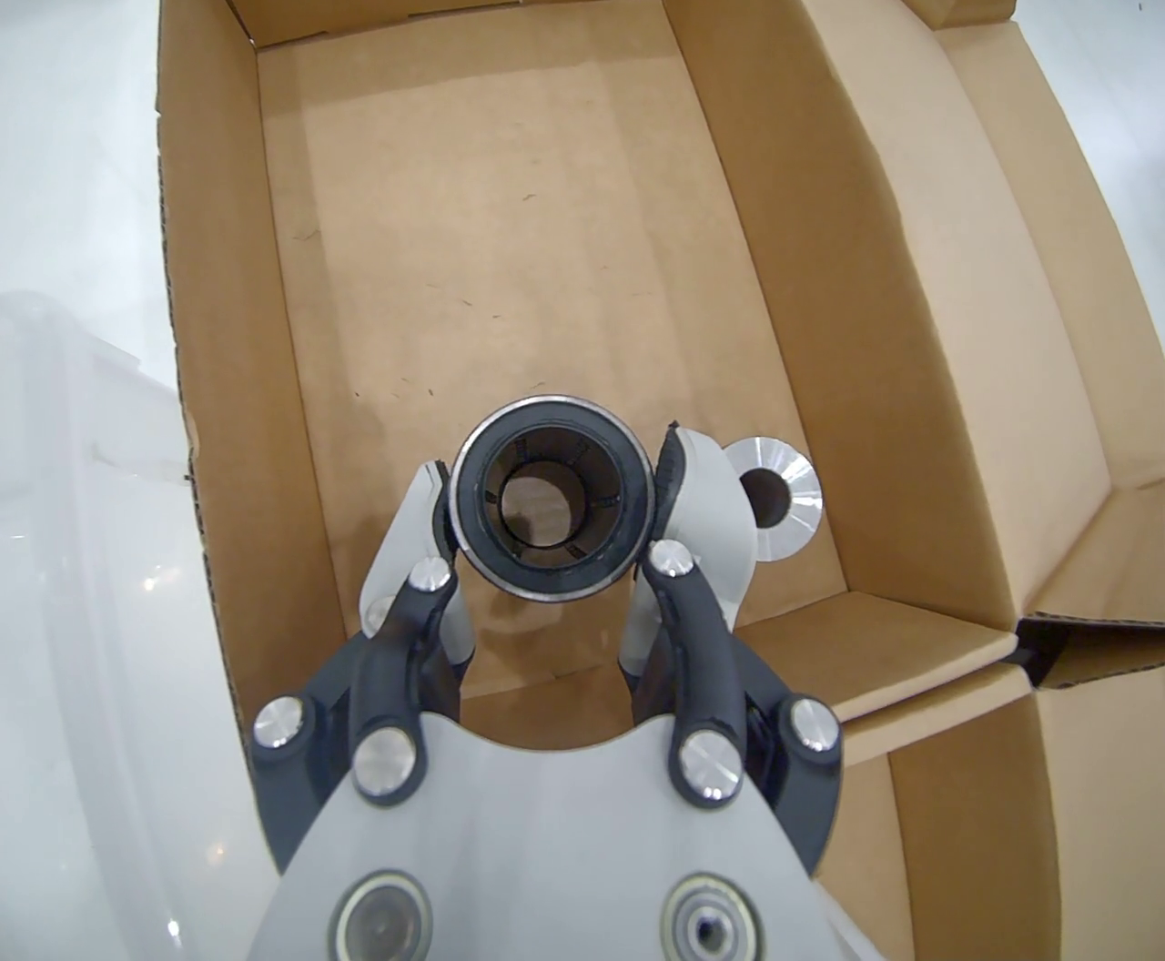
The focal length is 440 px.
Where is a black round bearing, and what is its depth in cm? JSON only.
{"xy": [552, 491], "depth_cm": 17.6}
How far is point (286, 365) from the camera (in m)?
0.17
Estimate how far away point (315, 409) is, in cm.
17.3
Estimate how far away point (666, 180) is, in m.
0.20
